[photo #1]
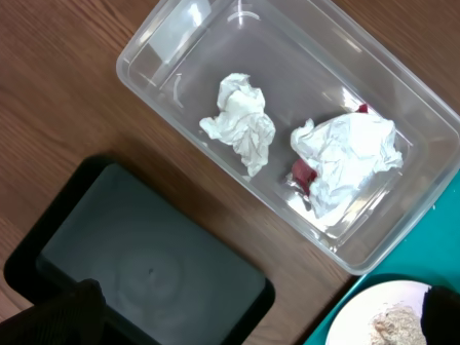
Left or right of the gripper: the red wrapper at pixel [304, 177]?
right
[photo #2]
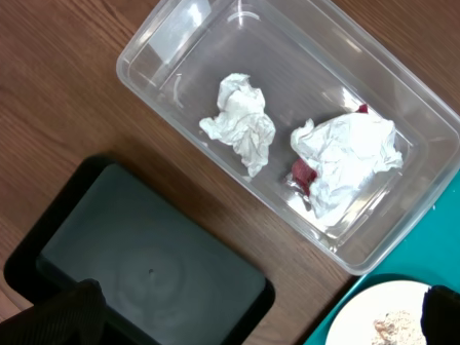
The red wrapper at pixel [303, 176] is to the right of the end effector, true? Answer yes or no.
yes
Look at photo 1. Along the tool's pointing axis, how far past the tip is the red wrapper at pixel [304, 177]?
approx. 0.272 meters
